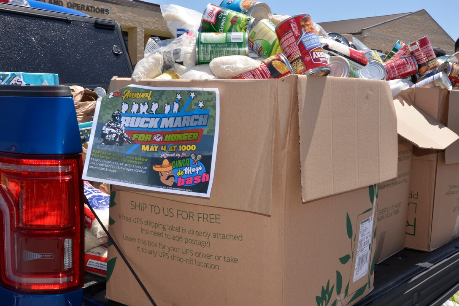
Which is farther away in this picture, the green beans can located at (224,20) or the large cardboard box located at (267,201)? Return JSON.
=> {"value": "green beans can"}
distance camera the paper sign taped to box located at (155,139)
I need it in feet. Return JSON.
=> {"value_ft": 4.1}
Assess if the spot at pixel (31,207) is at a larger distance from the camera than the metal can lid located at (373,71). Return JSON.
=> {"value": false}
